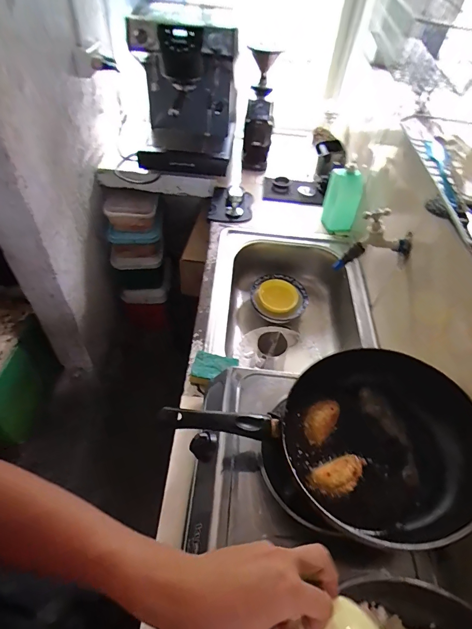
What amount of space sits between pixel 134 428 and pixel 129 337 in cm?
39.6

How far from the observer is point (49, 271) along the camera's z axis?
111.8 centimetres

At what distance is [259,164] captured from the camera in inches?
53.77

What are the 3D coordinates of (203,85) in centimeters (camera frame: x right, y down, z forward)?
(-9.8, -68.2, 106.5)

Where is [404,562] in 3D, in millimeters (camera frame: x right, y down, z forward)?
(245, 359, 518)

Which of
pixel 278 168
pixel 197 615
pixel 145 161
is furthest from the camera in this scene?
pixel 278 168

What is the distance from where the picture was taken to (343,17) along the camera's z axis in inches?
48.85

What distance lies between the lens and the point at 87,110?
1.161 m

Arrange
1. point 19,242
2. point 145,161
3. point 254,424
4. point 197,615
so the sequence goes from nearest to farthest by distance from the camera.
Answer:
1. point 197,615
2. point 254,424
3. point 19,242
4. point 145,161

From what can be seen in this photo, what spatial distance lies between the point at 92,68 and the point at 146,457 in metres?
1.378

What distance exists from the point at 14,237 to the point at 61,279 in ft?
0.632

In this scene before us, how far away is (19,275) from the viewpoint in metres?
1.175

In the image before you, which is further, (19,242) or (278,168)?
(278,168)

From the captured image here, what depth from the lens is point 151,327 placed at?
1.652m

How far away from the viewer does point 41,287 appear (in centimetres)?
120.2

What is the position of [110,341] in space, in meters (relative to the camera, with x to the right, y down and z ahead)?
(-0.562, 0.122, 1.604)

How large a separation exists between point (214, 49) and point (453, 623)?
1.214 meters

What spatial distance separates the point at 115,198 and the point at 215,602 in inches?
52.21

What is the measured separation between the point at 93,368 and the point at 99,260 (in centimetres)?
46.9

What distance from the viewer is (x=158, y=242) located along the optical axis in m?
1.490

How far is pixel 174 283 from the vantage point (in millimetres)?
1603

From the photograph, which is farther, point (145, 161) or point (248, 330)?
point (145, 161)

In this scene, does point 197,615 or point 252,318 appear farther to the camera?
point 252,318
